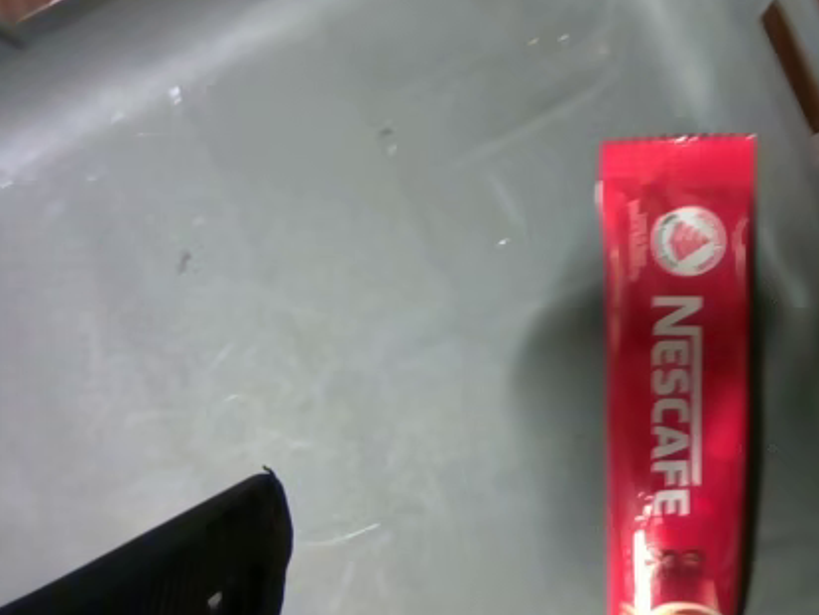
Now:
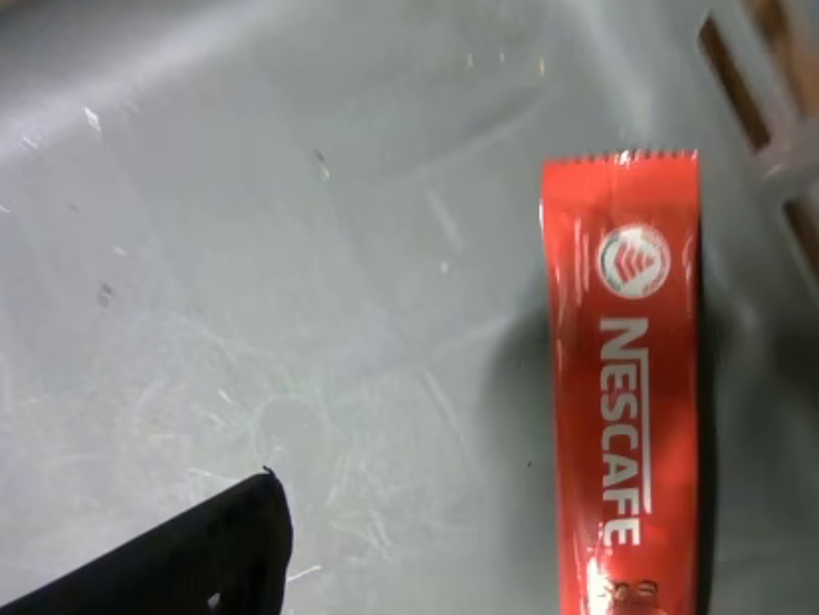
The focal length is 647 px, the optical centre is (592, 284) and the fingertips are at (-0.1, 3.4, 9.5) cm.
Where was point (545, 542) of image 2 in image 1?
[591, 512]
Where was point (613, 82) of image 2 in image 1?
[671, 64]
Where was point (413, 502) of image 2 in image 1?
[467, 468]
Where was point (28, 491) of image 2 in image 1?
[113, 444]
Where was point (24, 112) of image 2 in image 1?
[115, 88]
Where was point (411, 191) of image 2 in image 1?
[472, 169]
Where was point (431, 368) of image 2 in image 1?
[486, 339]
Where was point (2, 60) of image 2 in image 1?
[98, 39]
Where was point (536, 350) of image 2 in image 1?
[588, 324]
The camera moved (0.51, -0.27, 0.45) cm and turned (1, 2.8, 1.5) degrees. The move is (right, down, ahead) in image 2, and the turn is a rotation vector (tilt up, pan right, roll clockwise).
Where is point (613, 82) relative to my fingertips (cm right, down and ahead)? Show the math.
Match in image 1: (671, 64)
Lens distortion: small
Corrected for the turn = (671, 64) rotated by (-1, -2.8, -1.5) degrees = (633, 76)
Shift in x = 633 - 613 = 20 px
Pixels from centre = 633 - 592 = 41 px
Depth = (focal length * move right - pixels from centre * move ahead) / shift = (647 * 0.51 - 41 * 0.45) / 20 = (329.97 - 18.45) / 20 = 311.52 / 20 = 15.6 cm
Right of the camera = (x - centre x) * depth / focal length = (613 - 592) * 15.6 / 647 = 0.5 cm
Down from the camera = (y - centre y) * depth / focal length = (82 - 284) * 15.6 / 647 = -4.9 cm
From the fingertips = (right, down, depth) - fingertips = (0.5, -4.9, 15.6) - (-0.1, 3.4, 9.5) = (0.6, -8.3, 6.1) cm
Is that point where the fingertips would close? no
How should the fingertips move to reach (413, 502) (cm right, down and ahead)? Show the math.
Match in image 1: (467, 468)
Lens distortion: small
Corrected for the turn = (467, 468) rotated by (-1, -2.8, -1.5) degrees = (438, 486)
Shift in x = 438 - 413 = 25 px
Pixels from centre = 438 - 592 = -154 px
Depth = (focal length * move right - pixels from centre * move ahead) / shift = (647 * 0.51 - (-154) * 0.45) / 25 = (329.97 - (-69.3)) / 25 = 399.27 / 25 = 16.0 cm
Right of the camera = (x - centre x) * depth / focal length = (413 - 592) * 16.0 / 647 = -4.4 cm
Down from the camera = (y - centre y) * depth / focal length = (502 - 284) * 16.0 / 647 = 5.4 cm
From the fingertips = (right, down, depth) - fingertips = (-4.4, 5.4, 16.0) - (-0.1, 3.4, 9.5) = (-4.3, 2.0, 6.5) cm
Is that point where the fingertips would close? no
